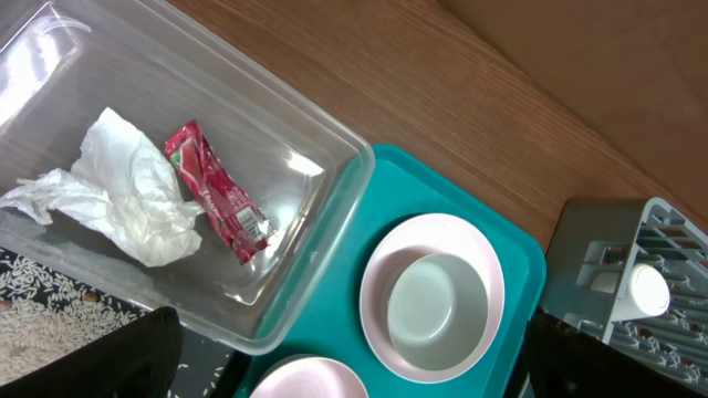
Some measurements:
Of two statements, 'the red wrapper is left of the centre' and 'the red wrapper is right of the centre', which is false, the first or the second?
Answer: the second
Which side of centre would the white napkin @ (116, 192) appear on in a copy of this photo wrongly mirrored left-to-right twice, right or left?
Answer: left
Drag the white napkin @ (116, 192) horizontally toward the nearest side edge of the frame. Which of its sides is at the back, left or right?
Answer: right
